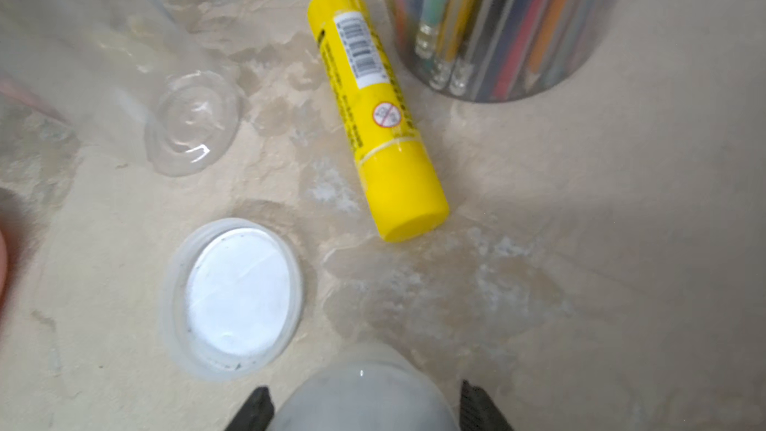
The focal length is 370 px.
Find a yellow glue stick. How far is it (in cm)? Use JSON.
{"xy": [398, 177], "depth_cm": 12.4}
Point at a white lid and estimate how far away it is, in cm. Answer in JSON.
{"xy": [232, 290], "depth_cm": 14.8}
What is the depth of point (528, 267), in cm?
12.7
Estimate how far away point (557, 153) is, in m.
0.135
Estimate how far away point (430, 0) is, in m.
0.112
